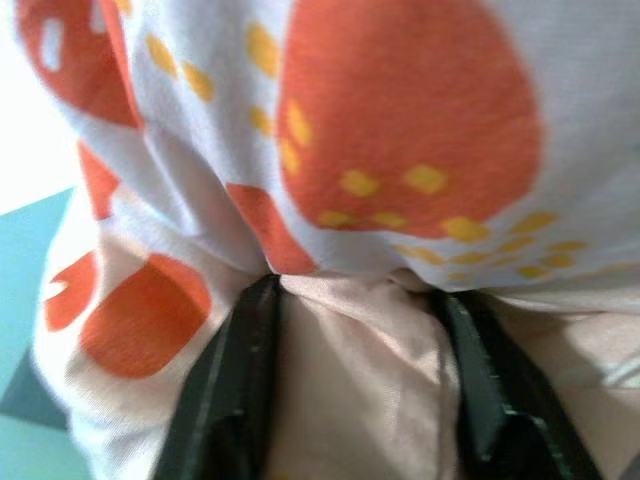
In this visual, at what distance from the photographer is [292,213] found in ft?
0.212

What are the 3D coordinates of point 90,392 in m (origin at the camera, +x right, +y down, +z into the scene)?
(-0.052, 0.036, 0.091)

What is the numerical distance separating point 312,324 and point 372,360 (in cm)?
1.6

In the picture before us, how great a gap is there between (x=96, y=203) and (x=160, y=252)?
19 millimetres

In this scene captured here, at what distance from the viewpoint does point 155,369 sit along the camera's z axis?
0.090 metres

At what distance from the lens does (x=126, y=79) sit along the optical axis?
62mm

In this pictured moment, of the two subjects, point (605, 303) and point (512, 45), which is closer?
point (512, 45)

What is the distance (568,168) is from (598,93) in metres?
0.014

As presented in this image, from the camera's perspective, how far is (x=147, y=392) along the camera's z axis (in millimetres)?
92

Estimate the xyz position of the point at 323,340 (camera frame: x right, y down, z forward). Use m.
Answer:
(0.001, 0.024, 0.092)

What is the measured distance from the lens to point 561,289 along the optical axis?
0.086 m

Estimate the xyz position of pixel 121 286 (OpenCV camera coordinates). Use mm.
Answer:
(-45, 12, 92)

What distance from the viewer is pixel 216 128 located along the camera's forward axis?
62mm

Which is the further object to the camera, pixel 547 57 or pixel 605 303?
pixel 605 303

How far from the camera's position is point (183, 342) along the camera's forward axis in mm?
83

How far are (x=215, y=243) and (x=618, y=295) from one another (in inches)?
3.31

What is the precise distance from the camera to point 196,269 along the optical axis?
3.77 inches

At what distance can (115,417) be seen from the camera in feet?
0.302

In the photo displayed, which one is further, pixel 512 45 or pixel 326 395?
pixel 326 395

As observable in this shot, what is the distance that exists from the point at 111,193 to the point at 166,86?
0.039 m

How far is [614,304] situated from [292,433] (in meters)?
0.072
